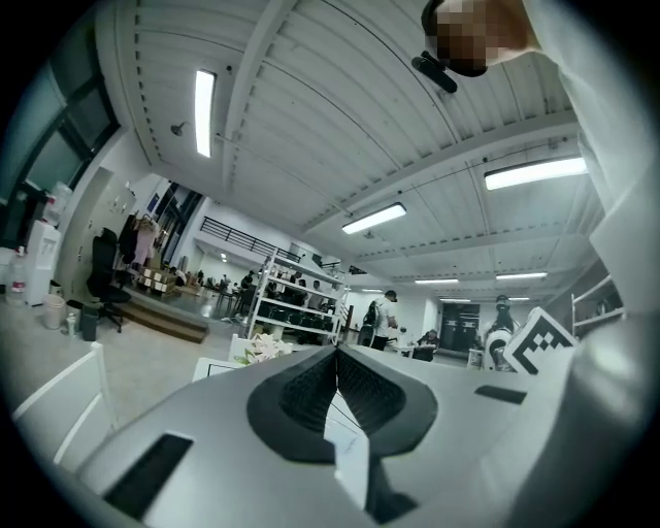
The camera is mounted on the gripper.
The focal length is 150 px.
### Verify: point (438, 168) has smaller depth from the camera than point (339, 304). Yes or no?
yes

### Which object lies further away from the lens, point (227, 331) or point (424, 193)?
point (227, 331)

### Is point (440, 238) farther from the camera than point (319, 165), or is it the other way around?
point (440, 238)

### Point (288, 197) — depth? Answer in m. Roughly is fine.
2.7 m

